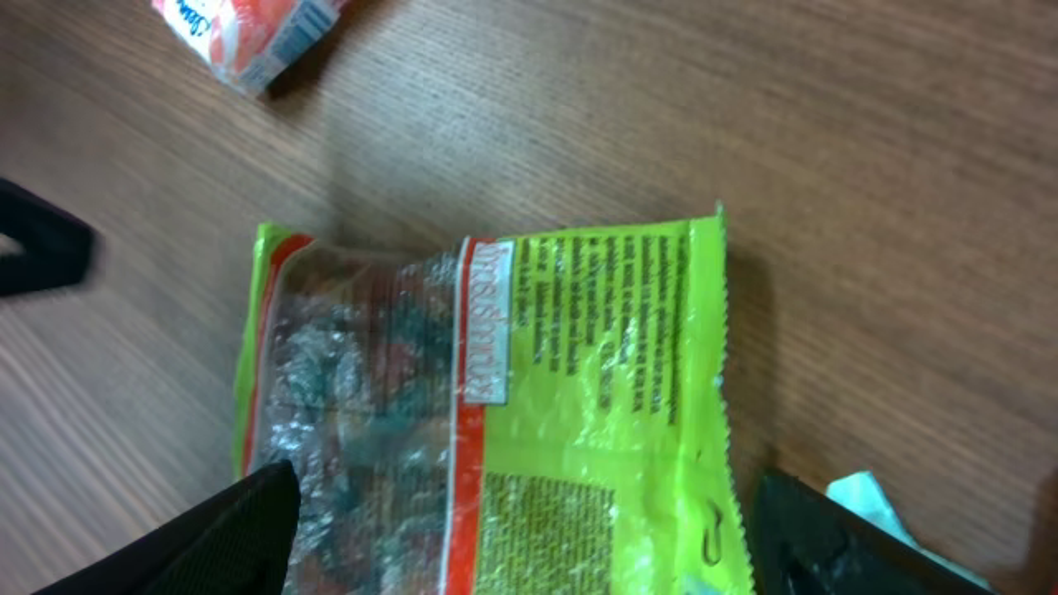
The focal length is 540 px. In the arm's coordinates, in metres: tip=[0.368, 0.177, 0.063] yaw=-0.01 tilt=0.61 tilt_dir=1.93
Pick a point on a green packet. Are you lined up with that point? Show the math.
Green packet: at (516, 356)
Spot straight below the gripper: (565, 456)
Gap right in the image ≈ -0.013 m
Gap up in the image ≈ 0.025 m
Image right, in the arm's axes = (cos(yaw), sin(yaw)) = (cos(-0.01), sin(-0.01)) = (1.000, -0.010)
Image up, in the arm's axes = (-sin(yaw), cos(yaw)) = (0.010, 1.000)
Move = gap right * image right + gap up * image up = -0.013 * (1.000, -0.010) + 0.025 * (0.010, 1.000) = (-0.013, 0.025) m
Target = tip + move = (0.368, 0.177) + (-0.013, 0.025) = (0.355, 0.202) m
Length of the move = sqrt((-0.013)^2 + 0.025^2) = 0.028 m
Lined up (within 0.02 m)? 0.028 >= 0.02, so no
